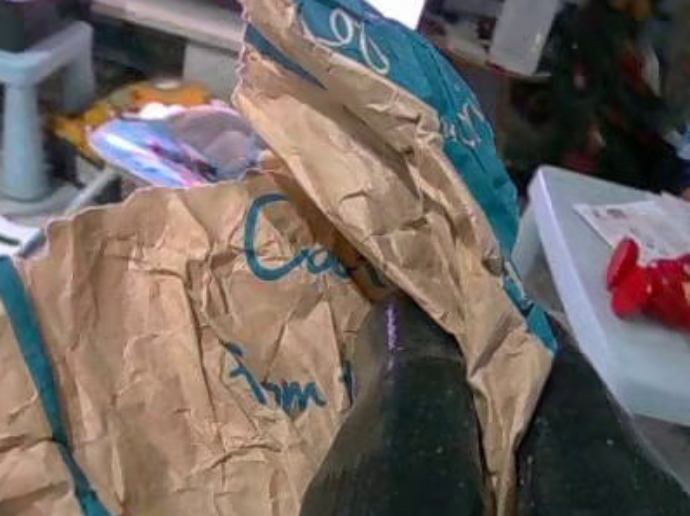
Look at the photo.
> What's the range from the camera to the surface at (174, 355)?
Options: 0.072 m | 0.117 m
0.117 m
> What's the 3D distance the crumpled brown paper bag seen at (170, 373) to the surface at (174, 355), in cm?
0.3 cm
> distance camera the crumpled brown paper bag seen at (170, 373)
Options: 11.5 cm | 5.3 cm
11.5 cm
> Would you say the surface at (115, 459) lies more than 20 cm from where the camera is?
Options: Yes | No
No
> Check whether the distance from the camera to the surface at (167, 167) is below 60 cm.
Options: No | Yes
No
